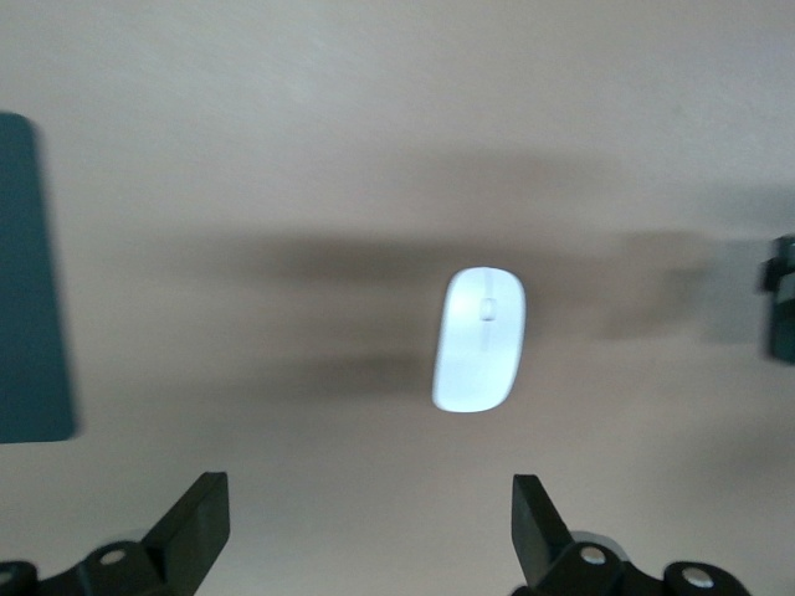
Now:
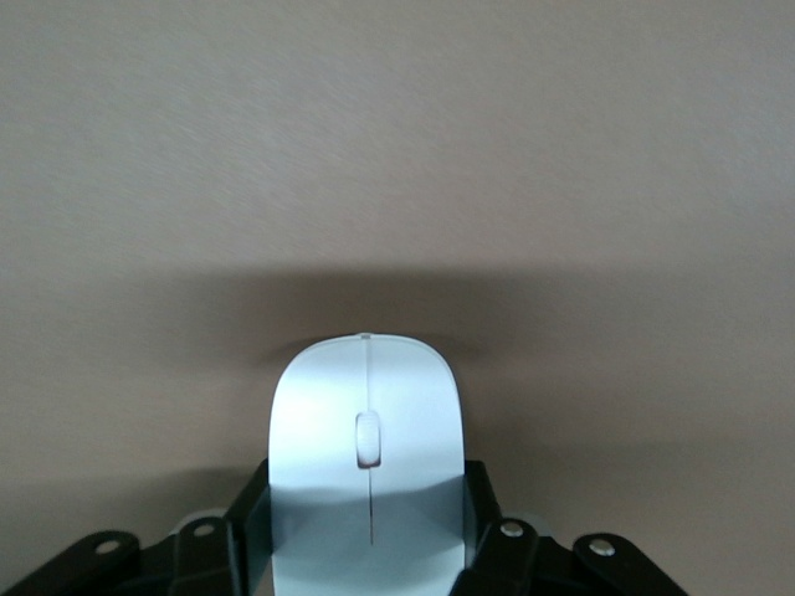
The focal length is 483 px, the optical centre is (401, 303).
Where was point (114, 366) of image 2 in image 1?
[367, 260]
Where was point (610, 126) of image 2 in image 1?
[591, 175]
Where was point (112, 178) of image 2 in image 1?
[382, 177]
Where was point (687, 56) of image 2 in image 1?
[627, 148]
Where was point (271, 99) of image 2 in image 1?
[452, 150]
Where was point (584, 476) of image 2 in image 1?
[557, 332]
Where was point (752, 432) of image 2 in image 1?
[632, 320]
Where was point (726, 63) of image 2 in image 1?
[643, 153]
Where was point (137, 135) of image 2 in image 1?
[395, 160]
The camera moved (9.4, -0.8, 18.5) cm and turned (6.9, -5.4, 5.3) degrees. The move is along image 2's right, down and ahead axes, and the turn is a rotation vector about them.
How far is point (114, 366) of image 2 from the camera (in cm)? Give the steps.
Same point in image 1: (367, 260)
Lens distortion: small
With the camera's turn undone = (367, 260) rotated by (-6.9, 5.4, -5.3) degrees = (411, 319)
Shift in x = 411 - 114 = 297 px
Pixels from centre = 411 - 401 = 10 px
Depth = (focal length · move right - pixels from centre · move ahead) / shift = (483 · 9.4 - 10 · 18.5) / 297 = (4540.2 - 185) / 297 = 4355.2 / 297 = 14.7 cm
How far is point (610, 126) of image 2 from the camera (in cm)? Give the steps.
Same point in image 1: (591, 175)
Lens distortion: small
With the camera's turn undone = (591, 175) rotated by (-6.9, 5.4, -5.3) degrees = (629, 212)
Shift in y = 212 - 126 = 86 px
Pixels from centre = 212 - 303 = -91 px
Depth = (focal length · move down - pixels from centre · move ahead) / shift = (483 · (-0.8) - (-91) · 18.5) / 86 = (-386.4 - (-1683.5)) / 86 = 1297.1 / 86 = 15.1 cm
